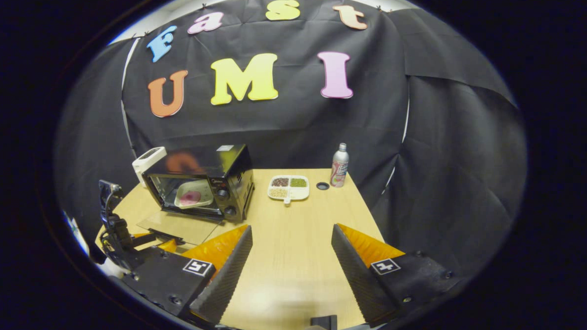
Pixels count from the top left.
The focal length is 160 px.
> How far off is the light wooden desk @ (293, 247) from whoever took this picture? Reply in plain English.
0.373 metres or so.
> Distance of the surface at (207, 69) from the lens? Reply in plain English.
Around 0.609 metres.
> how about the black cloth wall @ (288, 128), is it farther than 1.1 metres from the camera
no
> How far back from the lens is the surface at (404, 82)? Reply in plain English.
0.644 metres from the camera.
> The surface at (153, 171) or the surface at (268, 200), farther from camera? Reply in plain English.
Probably the surface at (268, 200).
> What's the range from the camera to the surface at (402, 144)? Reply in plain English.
The camera is 0.820 metres from the surface at (402, 144).
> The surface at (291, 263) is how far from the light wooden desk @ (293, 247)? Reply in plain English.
About 0.058 metres.
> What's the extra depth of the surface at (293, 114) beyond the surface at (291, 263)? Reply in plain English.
by 0.424 metres
